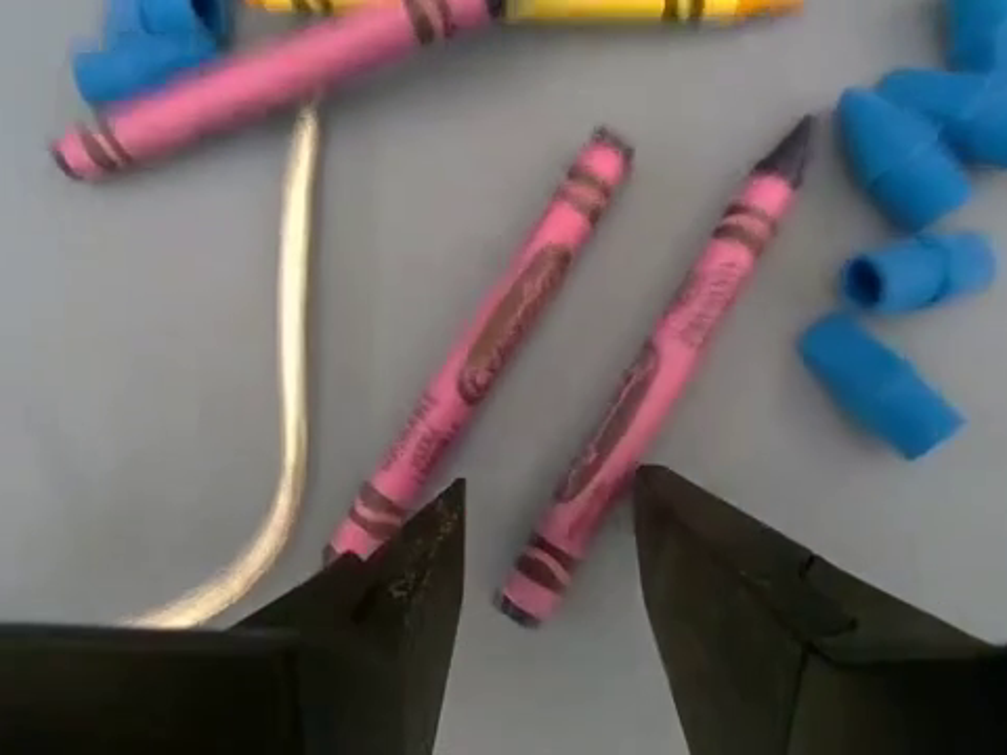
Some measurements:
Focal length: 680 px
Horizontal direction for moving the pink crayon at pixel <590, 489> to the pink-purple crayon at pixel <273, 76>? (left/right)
Left.
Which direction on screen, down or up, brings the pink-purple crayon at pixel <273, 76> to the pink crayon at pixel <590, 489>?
Down.
